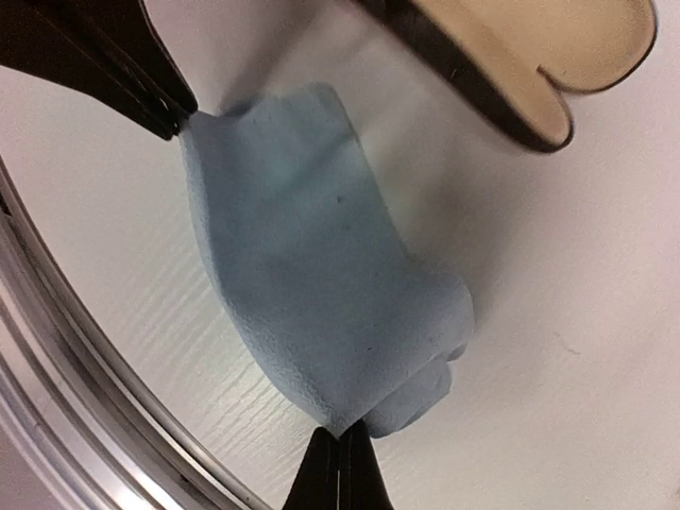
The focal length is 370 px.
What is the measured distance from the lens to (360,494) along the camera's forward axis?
0.199 feet

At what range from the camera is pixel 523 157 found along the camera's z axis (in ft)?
0.42

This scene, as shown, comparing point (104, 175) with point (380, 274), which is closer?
point (380, 274)

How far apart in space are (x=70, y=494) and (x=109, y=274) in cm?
13.9

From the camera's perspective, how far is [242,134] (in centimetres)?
13.4

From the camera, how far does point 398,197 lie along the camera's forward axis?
0.441ft

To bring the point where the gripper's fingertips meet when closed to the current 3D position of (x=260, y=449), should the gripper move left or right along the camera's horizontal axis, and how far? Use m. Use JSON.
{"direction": "left", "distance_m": 0.031}

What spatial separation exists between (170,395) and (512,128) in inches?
6.65

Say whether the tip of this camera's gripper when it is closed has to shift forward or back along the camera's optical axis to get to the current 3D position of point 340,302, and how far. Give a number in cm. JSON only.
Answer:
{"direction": "forward", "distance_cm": 2.2}

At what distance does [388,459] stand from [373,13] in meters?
0.17

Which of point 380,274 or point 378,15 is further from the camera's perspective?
point 380,274

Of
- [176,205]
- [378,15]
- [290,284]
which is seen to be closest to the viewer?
[378,15]

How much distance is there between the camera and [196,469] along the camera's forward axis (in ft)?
0.49

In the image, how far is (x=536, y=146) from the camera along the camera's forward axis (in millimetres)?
90

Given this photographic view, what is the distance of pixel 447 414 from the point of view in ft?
0.44

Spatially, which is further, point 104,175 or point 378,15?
point 104,175

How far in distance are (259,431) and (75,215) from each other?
137 mm

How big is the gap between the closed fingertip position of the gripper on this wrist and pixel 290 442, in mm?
58

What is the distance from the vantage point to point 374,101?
135 millimetres

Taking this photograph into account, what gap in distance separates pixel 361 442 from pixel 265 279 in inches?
2.37

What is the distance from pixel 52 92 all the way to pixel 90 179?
71 mm

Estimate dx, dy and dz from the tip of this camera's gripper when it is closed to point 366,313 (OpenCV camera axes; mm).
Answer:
(11, -34, 20)

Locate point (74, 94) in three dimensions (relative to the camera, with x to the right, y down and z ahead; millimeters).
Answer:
(-140, -88, 151)

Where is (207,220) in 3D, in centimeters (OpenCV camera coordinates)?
(-4.1, -1.2, 11.6)

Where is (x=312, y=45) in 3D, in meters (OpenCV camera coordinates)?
(-0.008, -0.089, 0.137)

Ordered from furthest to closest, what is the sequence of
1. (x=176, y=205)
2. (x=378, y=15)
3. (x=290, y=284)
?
(x=176, y=205)
(x=290, y=284)
(x=378, y=15)

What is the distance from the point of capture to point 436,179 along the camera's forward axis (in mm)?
133
